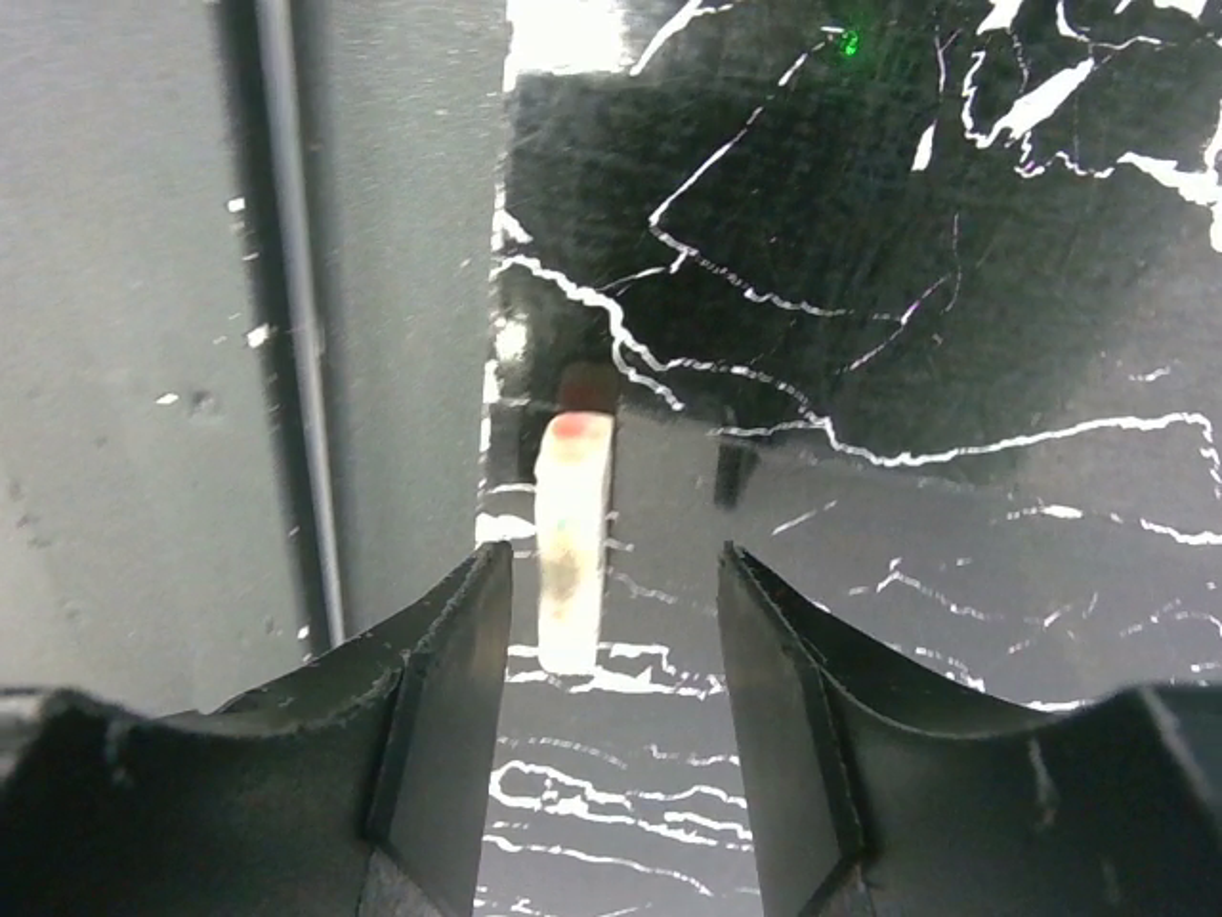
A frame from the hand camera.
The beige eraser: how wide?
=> approximately 1.3 centimetres
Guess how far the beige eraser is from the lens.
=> approximately 13.6 centimetres
